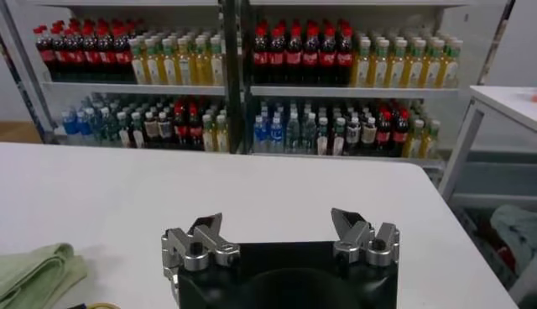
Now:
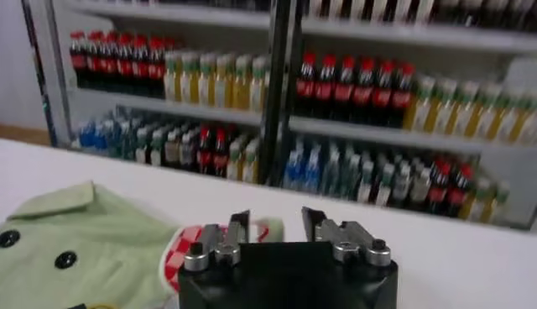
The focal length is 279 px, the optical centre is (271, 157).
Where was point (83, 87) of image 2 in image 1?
[57, 79]
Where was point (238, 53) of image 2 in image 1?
[197, 32]
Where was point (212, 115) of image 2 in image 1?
[182, 91]
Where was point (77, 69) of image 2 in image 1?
[48, 63]
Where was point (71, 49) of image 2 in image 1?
[38, 44]
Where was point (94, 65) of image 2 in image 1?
[63, 58]
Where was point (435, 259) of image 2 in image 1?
[319, 181]
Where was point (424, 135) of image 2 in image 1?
[367, 87]
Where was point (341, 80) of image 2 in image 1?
[291, 46]
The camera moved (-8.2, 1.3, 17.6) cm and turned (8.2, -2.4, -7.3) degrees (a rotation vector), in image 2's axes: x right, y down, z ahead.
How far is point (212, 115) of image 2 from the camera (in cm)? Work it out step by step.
In image 1: (182, 91)
Lens distortion: small
Corrected for the turn = (182, 91) rotated by (-8.2, 2.4, 7.3) degrees = (203, 123)
Shift in x = 203 − 212 = -9 px, too small to triangulate
Depth by eye ≈ 112.4 cm
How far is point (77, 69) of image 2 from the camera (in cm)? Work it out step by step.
In image 1: (48, 63)
Lens distortion: small
Corrected for the turn = (48, 63) rotated by (-8.2, 2.4, 7.3) degrees = (85, 83)
Shift in y = 83 − 69 = 14 px
Pixels from centre = 83 − 157 = -74 px
Depth = (focal length × move down − pixels from centre × move ahead) / shift = (279 × 1.3 − (-74) × 17.6) / 14 = (362.7 − (-1302.4)) / 14 = 1665.1 / 14 = 118.9 cm
